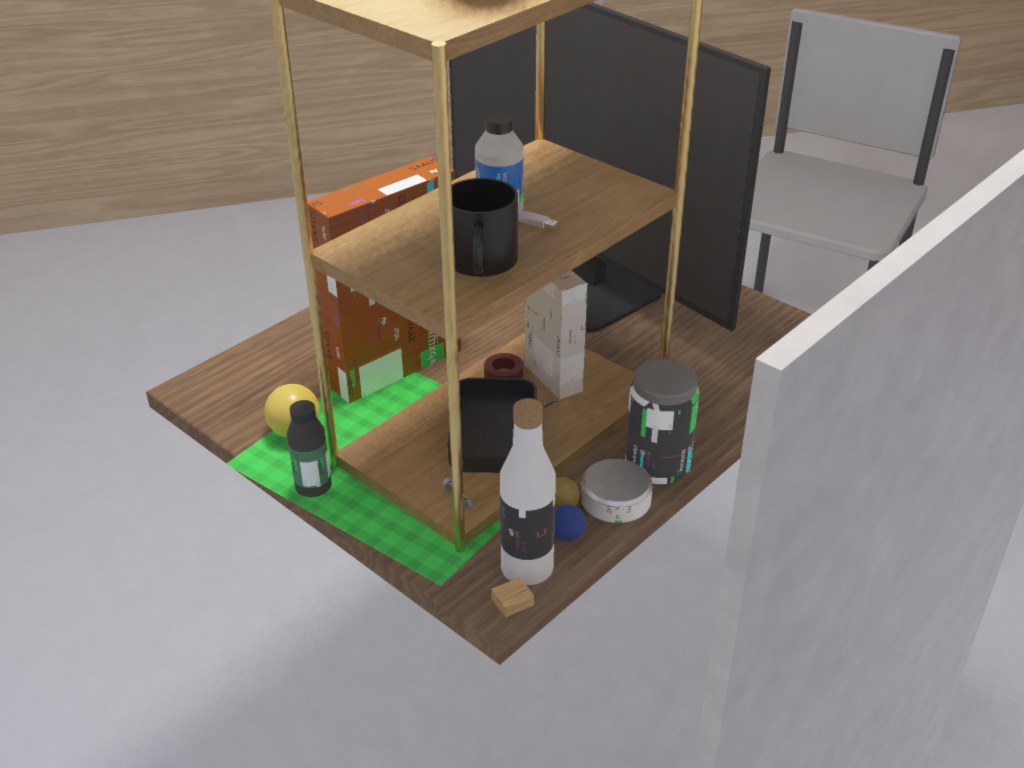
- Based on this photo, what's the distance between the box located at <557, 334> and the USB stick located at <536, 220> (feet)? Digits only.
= 0.7
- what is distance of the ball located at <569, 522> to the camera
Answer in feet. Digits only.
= 4.4
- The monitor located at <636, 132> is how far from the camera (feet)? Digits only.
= 5.1
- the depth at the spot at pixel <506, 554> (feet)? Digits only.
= 4.2
